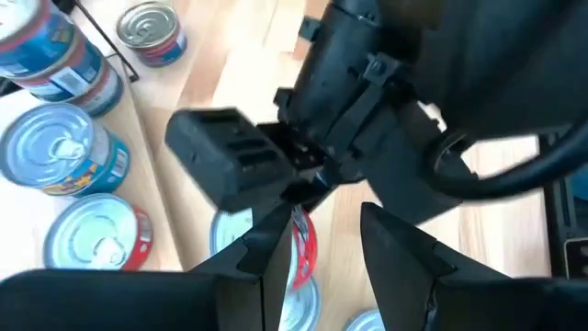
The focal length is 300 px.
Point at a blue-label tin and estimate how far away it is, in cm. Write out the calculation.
Pixel: (64, 157)
Opposite edges: (64, 104), (64, 195)
Apparent span = 195 - 104 = 91 px
Real span ≈ 8.8 cm
Distance = focal length · real span / apparent span = 300 · 8.8 / 91 = 29.0 cm
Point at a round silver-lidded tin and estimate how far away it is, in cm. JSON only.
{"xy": [98, 238], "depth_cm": 27.3}
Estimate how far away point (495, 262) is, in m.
0.314
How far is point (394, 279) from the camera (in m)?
0.077
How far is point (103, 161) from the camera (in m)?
0.290
